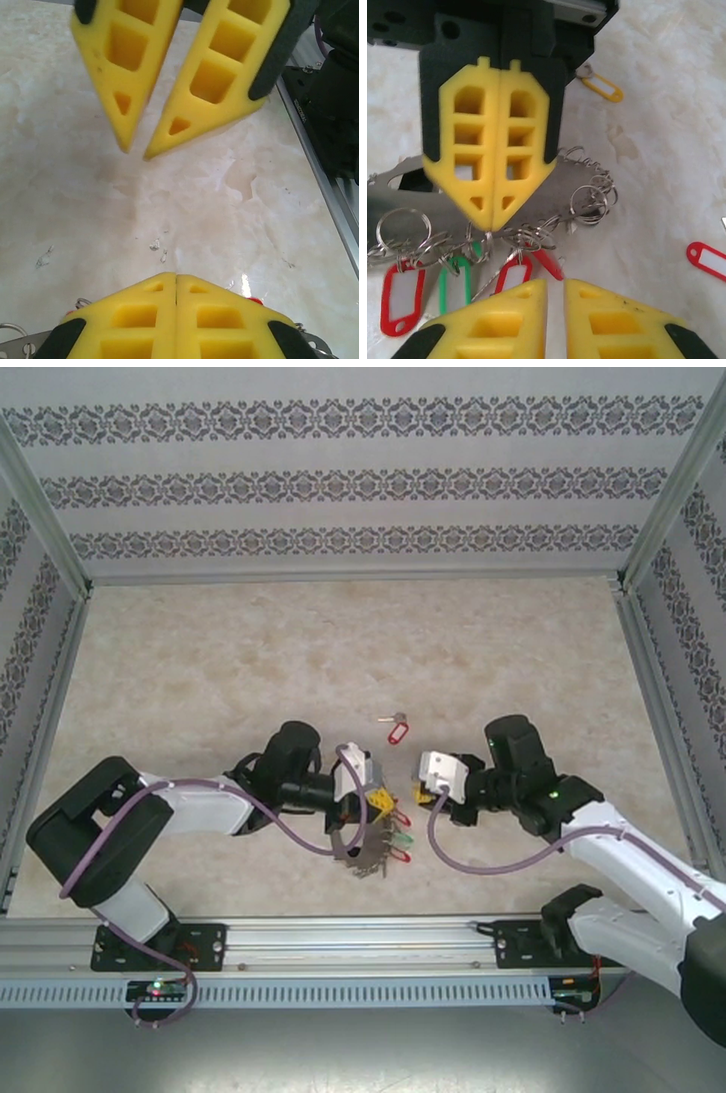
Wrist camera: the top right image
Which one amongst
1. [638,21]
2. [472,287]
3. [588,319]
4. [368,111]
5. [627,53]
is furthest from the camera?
[638,21]

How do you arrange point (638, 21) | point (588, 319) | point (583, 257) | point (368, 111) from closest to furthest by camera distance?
point (588, 319)
point (583, 257)
point (368, 111)
point (638, 21)

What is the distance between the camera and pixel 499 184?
11.4 centimetres

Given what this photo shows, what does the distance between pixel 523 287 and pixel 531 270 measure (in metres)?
0.13

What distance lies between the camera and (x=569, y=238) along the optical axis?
0.23 meters

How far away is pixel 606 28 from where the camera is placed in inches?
14.16

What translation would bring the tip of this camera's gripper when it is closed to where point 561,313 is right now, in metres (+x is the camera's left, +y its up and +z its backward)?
(-0.007, -0.055, -0.106)

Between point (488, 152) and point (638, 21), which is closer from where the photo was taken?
point (488, 152)

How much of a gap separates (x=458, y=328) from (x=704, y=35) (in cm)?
47.0

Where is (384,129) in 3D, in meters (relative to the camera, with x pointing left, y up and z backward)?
(0.130, 0.040, -0.239)

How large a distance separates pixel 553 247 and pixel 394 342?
11.3 cm

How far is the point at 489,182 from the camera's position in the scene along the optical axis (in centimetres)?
11.3

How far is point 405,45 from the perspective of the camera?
0.422 feet

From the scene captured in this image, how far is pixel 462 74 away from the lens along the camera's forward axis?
0.10 m

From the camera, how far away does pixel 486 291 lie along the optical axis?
0.20m

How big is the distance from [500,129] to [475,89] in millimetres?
16

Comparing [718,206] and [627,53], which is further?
[627,53]

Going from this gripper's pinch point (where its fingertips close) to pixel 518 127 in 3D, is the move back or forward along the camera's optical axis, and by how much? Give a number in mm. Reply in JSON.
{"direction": "forward", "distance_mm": 18}

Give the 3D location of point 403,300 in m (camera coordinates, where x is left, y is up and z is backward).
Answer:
(0.088, -0.074, -0.181)

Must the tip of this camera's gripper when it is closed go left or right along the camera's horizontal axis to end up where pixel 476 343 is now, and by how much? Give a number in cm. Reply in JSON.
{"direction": "left", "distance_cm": 1.7}

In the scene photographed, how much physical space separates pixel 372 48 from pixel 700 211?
13.15 inches

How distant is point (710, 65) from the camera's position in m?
0.37

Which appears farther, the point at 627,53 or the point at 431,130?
the point at 627,53

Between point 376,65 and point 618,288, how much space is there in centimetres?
27.9

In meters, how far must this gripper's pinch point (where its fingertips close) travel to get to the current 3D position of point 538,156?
0.05

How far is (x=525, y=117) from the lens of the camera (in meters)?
0.12

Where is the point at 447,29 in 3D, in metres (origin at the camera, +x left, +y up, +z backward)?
(0.033, 0.051, -0.100)
